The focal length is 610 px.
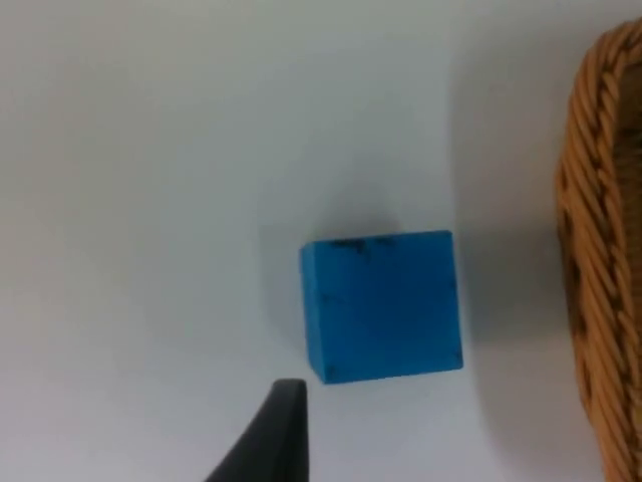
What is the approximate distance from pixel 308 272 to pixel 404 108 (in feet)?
0.29

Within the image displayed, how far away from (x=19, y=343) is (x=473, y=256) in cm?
18.9

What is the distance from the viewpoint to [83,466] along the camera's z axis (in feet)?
0.80

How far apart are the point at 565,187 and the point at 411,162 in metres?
0.06

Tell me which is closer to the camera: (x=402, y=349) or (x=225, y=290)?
(x=402, y=349)

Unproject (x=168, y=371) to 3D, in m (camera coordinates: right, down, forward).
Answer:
(-0.063, 0.048, 0.250)

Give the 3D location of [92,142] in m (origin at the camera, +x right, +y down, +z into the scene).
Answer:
(-0.095, -0.045, 0.252)

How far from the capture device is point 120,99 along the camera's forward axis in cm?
25.5

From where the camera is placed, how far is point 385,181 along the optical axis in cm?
26.5

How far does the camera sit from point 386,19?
10.63 inches

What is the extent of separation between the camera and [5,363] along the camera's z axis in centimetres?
24.3

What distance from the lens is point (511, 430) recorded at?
0.870 feet

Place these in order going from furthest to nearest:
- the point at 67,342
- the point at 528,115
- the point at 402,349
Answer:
1. the point at 528,115
2. the point at 67,342
3. the point at 402,349

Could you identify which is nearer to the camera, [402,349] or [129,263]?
[402,349]

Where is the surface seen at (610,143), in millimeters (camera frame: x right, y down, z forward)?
(96, -37, 208)

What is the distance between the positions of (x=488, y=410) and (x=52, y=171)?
0.21 meters

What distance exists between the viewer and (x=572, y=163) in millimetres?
213

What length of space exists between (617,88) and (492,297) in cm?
9.8

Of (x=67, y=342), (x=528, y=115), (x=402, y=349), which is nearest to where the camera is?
(x=402, y=349)

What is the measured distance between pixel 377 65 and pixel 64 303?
0.16m

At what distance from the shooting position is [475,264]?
0.27m

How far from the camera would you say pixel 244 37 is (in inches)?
10.33
